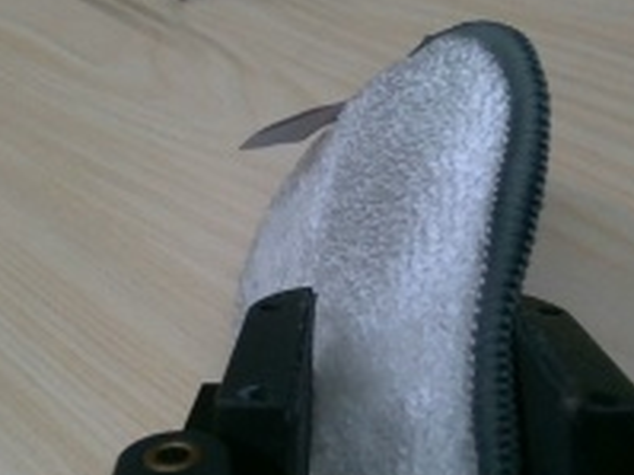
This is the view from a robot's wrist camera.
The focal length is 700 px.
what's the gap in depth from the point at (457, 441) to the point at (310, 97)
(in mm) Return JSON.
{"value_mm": 142}
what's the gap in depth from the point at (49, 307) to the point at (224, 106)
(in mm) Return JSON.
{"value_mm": 35}
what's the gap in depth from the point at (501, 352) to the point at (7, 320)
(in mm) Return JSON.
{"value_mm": 106}
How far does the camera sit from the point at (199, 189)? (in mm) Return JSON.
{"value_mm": 209}
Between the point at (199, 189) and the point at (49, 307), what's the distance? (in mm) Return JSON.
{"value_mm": 54}
